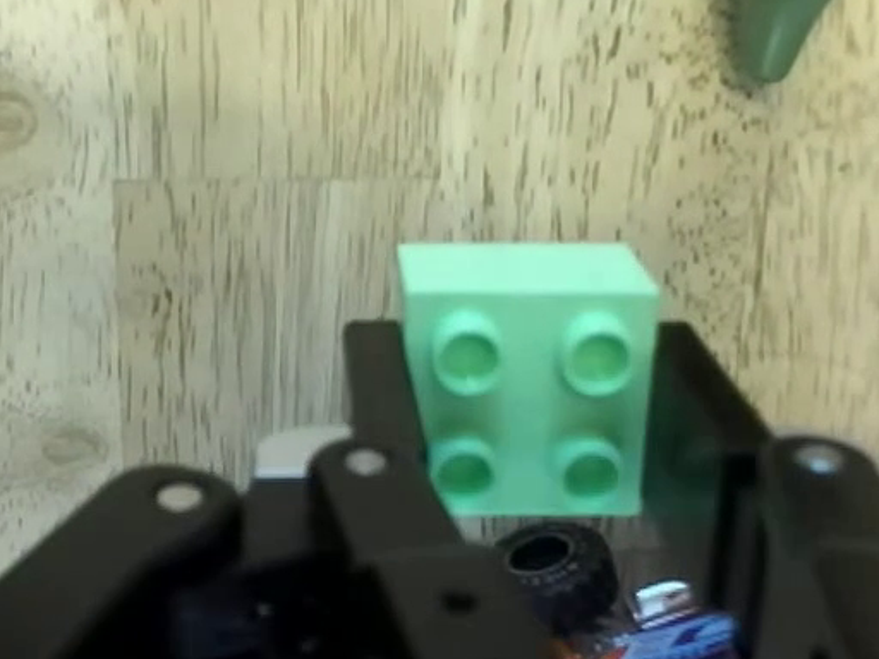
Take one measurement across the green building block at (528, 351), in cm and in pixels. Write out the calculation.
Physical size ≈ 3.6 cm
Endpoints: (528, 242), (528, 515)
Apparent size = 515 - 242 = 273 px
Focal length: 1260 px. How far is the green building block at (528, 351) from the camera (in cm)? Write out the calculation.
Distance = focal length * physical size / apparent size = 1260 * 3.6 / 273 = 16.6 cm
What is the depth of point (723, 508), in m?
0.135
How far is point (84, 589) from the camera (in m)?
0.105
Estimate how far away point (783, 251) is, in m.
0.261
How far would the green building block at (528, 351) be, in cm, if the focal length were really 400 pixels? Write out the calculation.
Distance = focal length * physical size / apparent size = 400 * 3.6 / 273 = 5.3 cm
